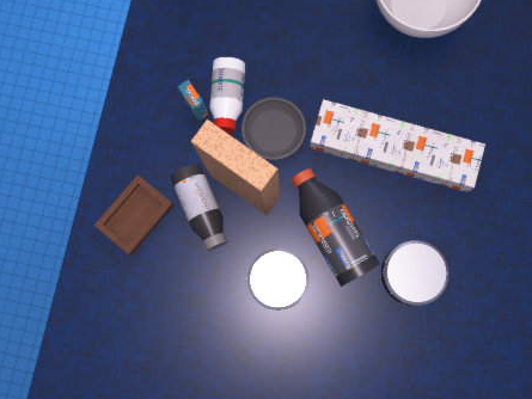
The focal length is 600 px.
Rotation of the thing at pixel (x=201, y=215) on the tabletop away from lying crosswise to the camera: 67 degrees
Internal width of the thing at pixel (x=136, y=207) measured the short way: 5 centimeters
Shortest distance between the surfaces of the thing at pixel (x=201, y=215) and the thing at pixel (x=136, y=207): 1 centimeter
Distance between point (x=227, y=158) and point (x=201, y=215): 15 centimeters
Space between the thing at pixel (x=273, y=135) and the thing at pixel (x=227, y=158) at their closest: 3 centimeters
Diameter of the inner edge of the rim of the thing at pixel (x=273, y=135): 8 centimeters
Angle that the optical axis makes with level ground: 80 degrees
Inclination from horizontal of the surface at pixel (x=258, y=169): 0 degrees
